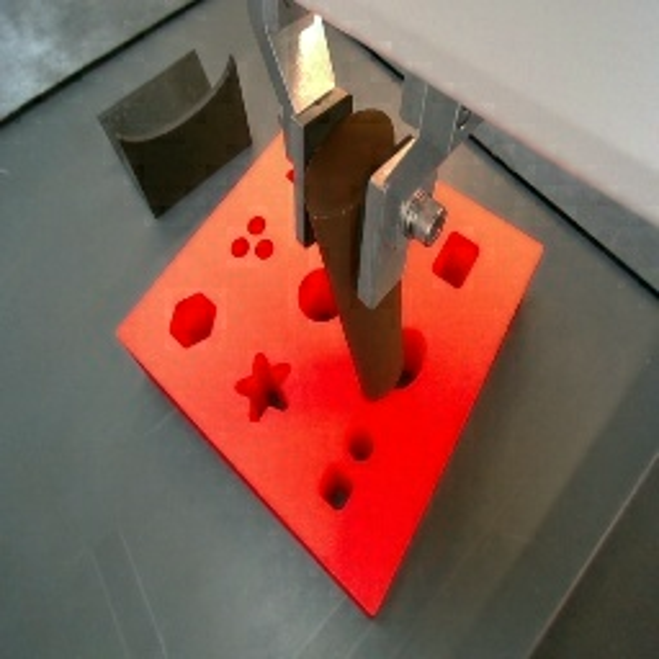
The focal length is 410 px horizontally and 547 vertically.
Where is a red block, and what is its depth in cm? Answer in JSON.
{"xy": [220, 387], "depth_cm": 27.2}
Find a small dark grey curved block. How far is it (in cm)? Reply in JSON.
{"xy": [168, 129], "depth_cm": 36.6}
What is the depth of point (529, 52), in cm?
6.3
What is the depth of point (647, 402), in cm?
29.6
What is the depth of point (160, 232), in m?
0.396
